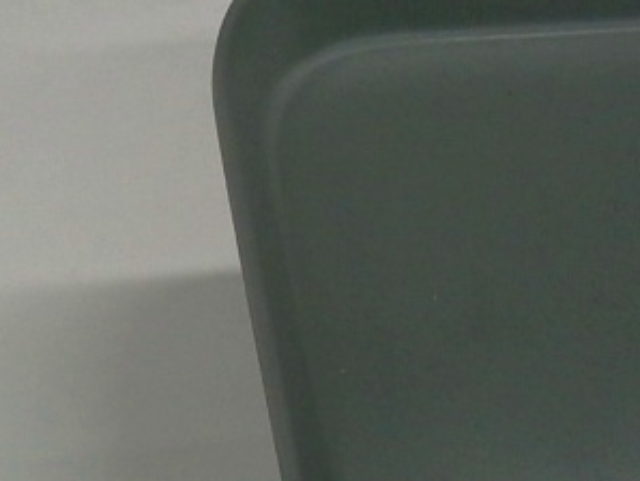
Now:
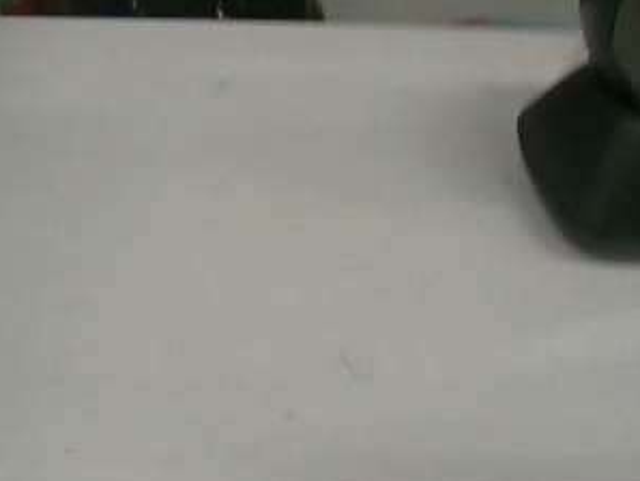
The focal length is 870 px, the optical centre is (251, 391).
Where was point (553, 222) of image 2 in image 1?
out of view
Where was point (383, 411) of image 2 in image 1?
[2, 83]
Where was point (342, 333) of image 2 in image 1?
out of view
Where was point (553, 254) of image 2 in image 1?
out of view
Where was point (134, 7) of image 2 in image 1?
out of view
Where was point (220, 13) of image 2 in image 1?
out of view
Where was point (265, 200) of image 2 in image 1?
out of view
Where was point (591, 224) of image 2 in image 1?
out of view
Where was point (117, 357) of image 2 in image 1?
out of view
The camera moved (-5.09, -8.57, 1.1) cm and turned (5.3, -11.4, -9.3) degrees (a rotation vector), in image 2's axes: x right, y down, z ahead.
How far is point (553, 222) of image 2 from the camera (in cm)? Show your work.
Same point in image 1: out of view, so can't triangulate
Depth by eye ≈ 34.8 cm
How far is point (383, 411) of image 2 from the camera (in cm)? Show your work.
Same point in image 1: (2, 83)
Lens distortion: small
With the camera's turn undone = (2, 83) rotated by (-5.3, 11.4, 9.3) degrees = (228, 158)
Disparity in y = 158 - 411 = -253 px
Pixels from centre = 158 - 391 = -233 px
Depth = (focal length × move down - pixels from centre × move ahead) / disparity = (870 × (-8.57) - (-233) × 1.1) / (-253) = (-7455.9 - (-256.3)) / (-253) = -7199.6 / (-253) = 28.5 cm
